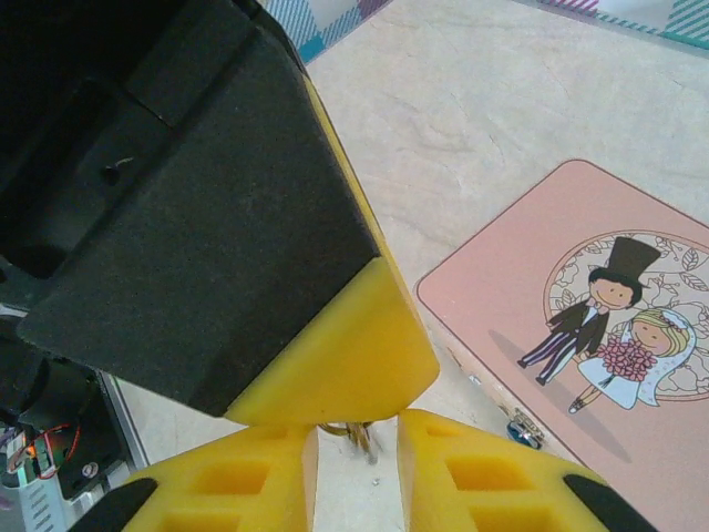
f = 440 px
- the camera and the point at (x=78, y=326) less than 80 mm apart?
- Yes
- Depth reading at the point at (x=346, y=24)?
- 766 mm
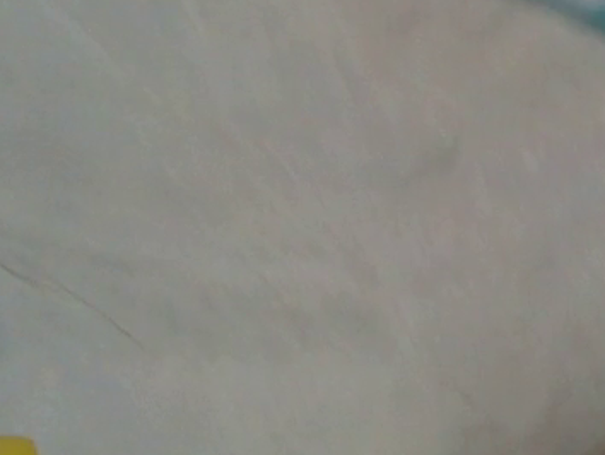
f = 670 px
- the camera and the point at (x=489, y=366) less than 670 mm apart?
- Yes
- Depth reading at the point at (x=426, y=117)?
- 349 mm
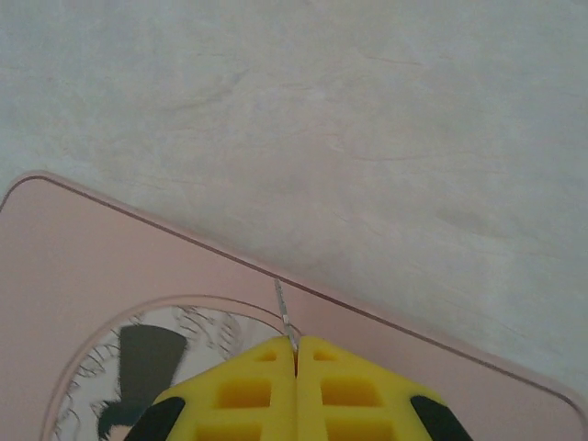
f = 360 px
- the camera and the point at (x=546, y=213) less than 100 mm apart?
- No
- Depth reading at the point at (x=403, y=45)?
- 233 mm
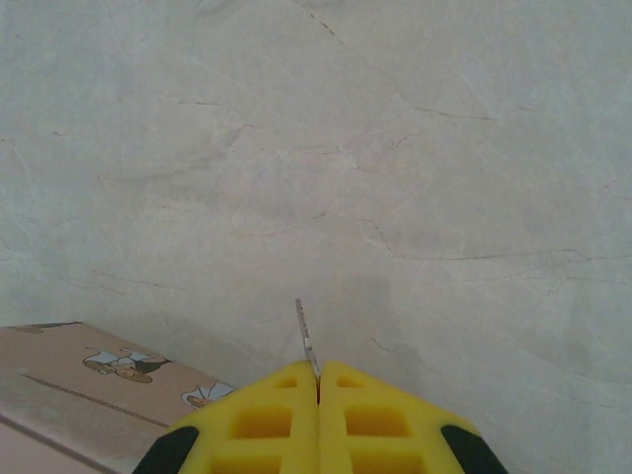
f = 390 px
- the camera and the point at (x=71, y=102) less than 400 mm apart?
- Yes
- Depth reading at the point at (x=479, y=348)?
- 158 mm
